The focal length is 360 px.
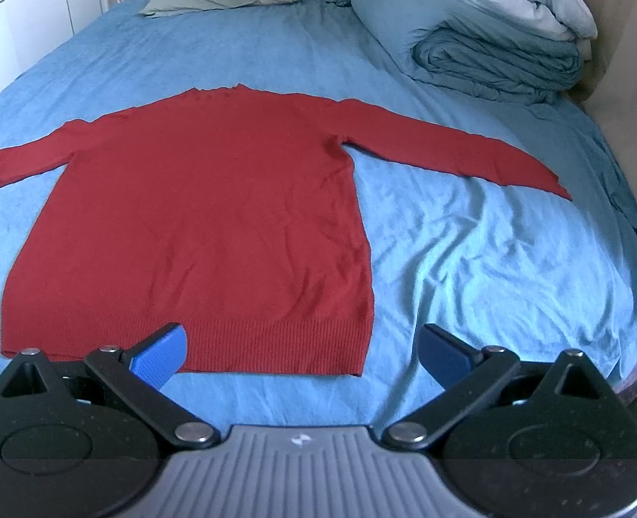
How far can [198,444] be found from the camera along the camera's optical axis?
0.06 m

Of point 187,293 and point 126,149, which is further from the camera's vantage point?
point 126,149

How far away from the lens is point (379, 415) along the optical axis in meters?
0.28

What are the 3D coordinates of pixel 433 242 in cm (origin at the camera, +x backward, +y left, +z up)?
(-43.0, -14.1, 2.0)

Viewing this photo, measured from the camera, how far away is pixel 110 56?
860 millimetres

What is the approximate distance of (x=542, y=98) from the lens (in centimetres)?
71.1

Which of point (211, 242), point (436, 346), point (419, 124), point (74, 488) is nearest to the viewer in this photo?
point (74, 488)

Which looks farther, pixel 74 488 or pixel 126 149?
pixel 126 149

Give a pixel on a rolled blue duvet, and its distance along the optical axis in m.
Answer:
[489, 53], 0.631 m

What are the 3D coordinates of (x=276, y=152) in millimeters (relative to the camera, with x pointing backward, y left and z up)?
(-522, 62, 158)

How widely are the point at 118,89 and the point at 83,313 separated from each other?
635 mm

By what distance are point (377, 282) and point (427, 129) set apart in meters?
0.36

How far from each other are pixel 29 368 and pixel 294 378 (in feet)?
0.82

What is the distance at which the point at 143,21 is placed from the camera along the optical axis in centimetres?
112.5

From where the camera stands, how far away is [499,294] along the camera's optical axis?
385mm

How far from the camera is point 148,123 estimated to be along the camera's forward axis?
56.7 cm

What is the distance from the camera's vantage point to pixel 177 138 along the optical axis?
532 millimetres

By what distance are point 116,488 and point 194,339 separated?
280mm
